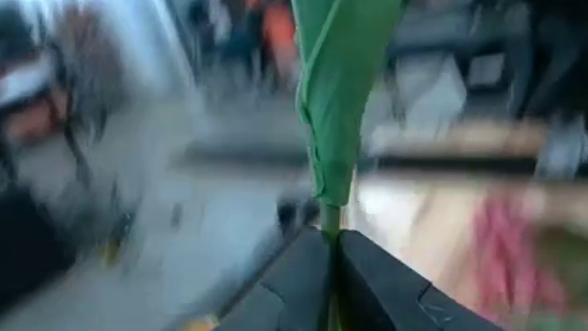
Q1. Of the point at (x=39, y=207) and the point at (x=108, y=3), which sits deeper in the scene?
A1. point at (x=108, y=3)

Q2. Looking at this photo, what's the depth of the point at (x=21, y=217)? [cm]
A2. 232

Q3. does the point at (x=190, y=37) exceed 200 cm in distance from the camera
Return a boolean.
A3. true

